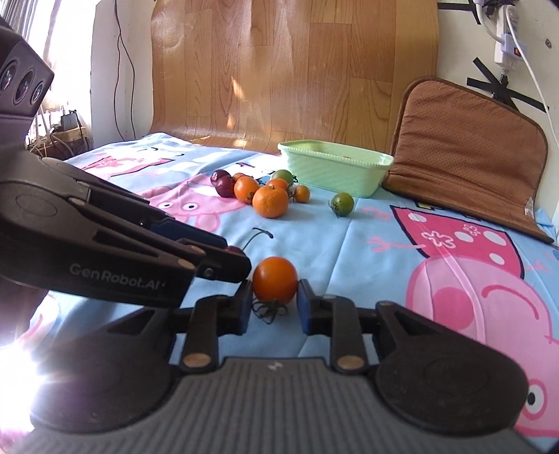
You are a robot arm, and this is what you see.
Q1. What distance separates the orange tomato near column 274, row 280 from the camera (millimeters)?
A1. About 139 millimeters.

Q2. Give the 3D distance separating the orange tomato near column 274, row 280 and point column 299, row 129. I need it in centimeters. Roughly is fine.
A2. Estimated: 50 centimeters.

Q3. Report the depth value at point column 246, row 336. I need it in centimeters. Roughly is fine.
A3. Somewhere near 14 centimeters.

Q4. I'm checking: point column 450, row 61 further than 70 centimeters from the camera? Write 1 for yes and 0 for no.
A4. 0

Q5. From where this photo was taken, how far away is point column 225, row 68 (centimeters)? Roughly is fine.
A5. I'd estimate 57 centimeters.

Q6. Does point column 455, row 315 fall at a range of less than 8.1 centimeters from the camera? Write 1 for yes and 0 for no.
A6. 0

